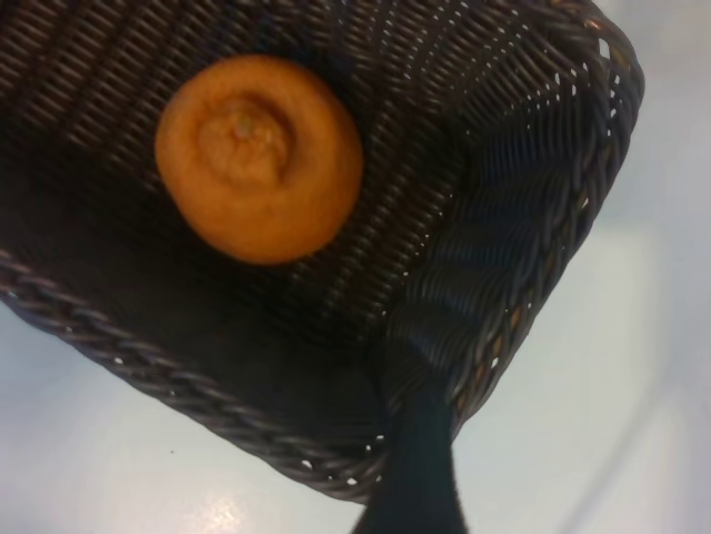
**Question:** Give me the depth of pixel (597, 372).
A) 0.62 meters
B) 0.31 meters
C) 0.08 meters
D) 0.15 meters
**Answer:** B

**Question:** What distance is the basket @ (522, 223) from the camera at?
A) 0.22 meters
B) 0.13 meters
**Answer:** A

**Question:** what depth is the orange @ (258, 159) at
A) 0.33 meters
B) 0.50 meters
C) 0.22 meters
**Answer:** C

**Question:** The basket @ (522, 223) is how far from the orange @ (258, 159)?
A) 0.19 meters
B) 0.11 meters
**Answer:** B

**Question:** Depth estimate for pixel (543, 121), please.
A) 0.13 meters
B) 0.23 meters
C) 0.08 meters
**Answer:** B

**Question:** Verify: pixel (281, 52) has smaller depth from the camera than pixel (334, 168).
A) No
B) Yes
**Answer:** A

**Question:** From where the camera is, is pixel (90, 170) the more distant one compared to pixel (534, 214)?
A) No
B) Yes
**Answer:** B

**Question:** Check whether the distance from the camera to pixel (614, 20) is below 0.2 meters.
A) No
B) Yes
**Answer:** A

